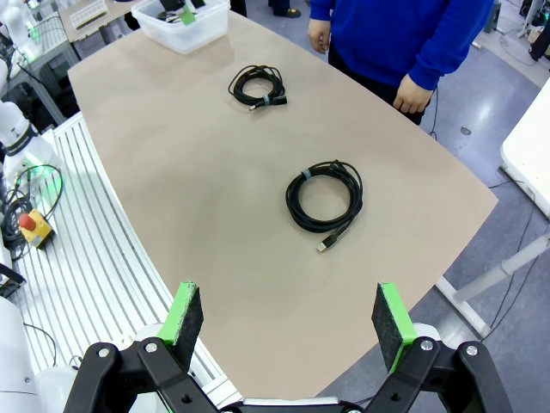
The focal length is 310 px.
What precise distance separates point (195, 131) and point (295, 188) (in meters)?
0.267

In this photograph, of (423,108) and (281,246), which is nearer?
(281,246)

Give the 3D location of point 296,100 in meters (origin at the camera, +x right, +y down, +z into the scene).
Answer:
(0.041, -0.250, 0.672)

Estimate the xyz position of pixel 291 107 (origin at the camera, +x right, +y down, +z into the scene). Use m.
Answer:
(0.031, -0.227, 0.659)

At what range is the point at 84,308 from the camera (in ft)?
1.956

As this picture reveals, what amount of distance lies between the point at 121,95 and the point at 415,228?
78.2 centimetres

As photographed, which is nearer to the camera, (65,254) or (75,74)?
(65,254)

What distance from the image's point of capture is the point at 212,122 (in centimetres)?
64.8

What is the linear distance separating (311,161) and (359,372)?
3.321ft

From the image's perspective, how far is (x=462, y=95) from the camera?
1980 mm

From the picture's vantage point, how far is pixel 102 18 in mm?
1432

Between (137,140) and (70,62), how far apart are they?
157.1cm

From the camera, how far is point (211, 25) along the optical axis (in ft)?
2.489

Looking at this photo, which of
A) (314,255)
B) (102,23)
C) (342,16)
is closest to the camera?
(314,255)

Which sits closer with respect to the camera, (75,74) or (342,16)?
(342,16)

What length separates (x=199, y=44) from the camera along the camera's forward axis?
79.1cm

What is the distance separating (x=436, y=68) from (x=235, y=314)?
27.89 inches

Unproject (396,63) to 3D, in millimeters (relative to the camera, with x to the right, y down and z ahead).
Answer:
(326, -404, 740)

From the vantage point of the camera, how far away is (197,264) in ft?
1.612

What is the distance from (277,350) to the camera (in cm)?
42.2

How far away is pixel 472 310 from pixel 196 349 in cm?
127.1

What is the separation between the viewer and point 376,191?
1.795 ft

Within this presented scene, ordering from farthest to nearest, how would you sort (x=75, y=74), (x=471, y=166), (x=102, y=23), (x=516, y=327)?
1. (x=471, y=166)
2. (x=102, y=23)
3. (x=516, y=327)
4. (x=75, y=74)
